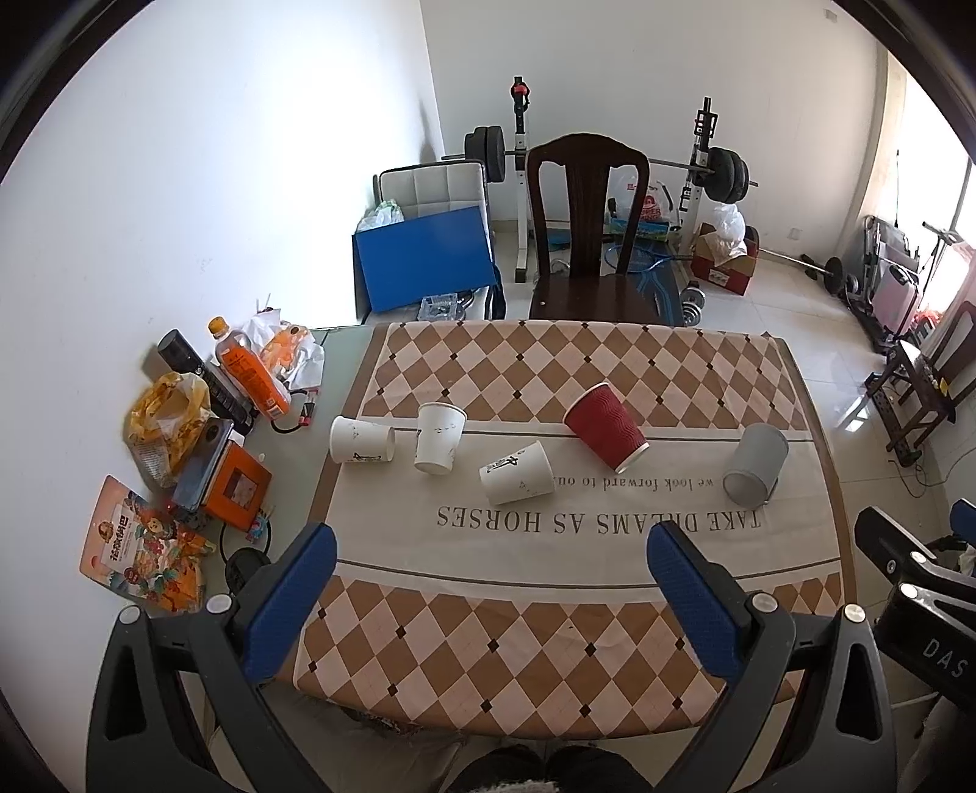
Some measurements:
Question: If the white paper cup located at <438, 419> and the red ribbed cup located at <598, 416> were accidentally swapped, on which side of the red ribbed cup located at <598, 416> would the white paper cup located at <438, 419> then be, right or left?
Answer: Right

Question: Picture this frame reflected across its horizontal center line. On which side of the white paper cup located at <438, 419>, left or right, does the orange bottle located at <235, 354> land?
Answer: Left

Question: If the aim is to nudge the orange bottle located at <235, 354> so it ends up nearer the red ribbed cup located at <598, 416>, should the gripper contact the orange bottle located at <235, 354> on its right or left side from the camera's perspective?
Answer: Left

